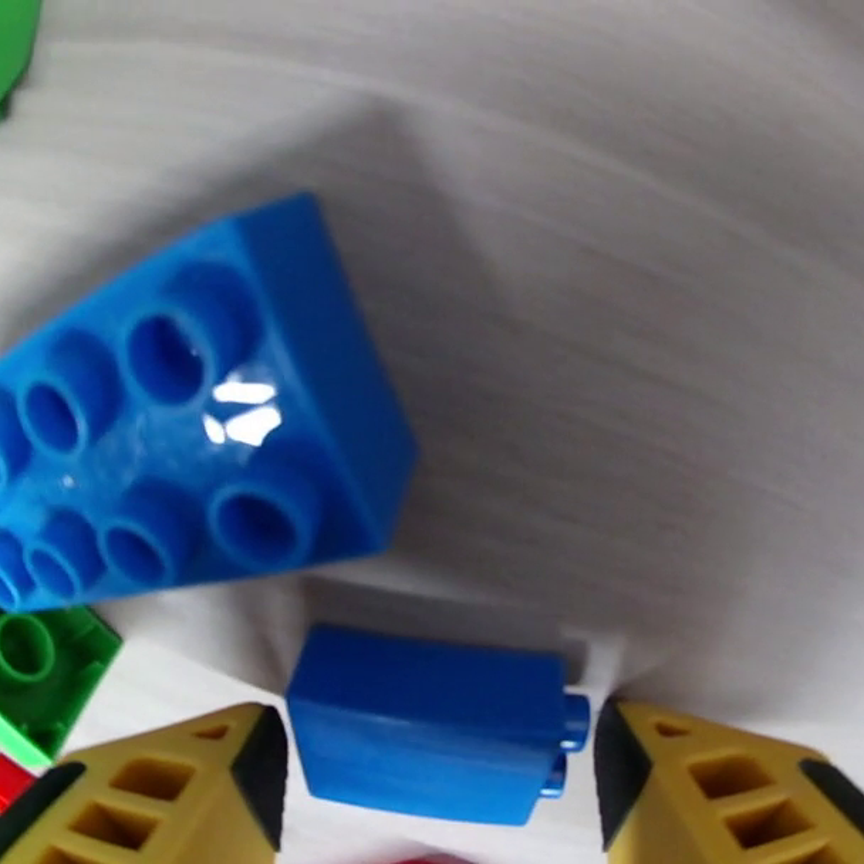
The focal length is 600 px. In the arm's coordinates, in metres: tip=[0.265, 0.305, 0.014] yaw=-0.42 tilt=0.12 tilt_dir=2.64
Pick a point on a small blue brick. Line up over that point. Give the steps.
Small blue brick: at (427, 719)
Spot straight below the gripper: (463, 735)
Offset right in the picture ≈ -0.003 m
Offset up in the picture ≈ 0.019 m
Picture right, in the arm's axes = (cos(yaw), sin(yaw)) = (cos(-0.42), sin(-0.42)) = (0.913, -0.408)
Picture up, in the arm's axes = (-sin(yaw), cos(yaw)) = (0.408, 0.913)
Move = offset right × picture right + offset up × picture up = -0.003 × (0.913, -0.408) + 0.019 × (0.408, 0.913) = (0.005, 0.019) m
Target = tip + move = (0.265, 0.305) + (0.005, 0.019) = (0.270, 0.324) m
Length of the move = √(0.005² + 0.019²) = 0.01965 m
Lined up already (within 0.02 m)? 0.01965 < 0.02, so yes
